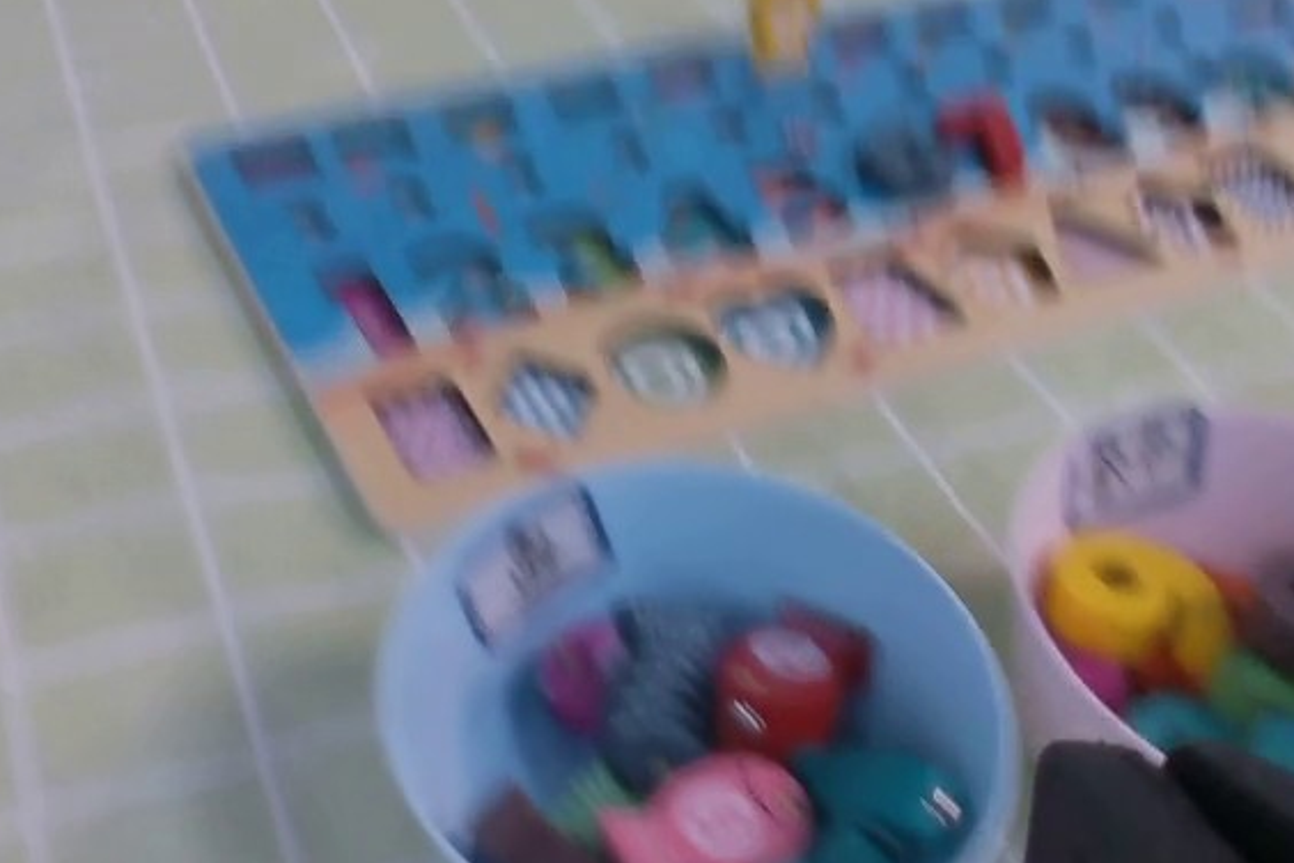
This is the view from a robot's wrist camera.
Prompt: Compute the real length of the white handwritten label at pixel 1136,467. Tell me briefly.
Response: It's about 3.8 centimetres long.

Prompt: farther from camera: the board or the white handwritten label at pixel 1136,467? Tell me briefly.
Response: The board is more distant.

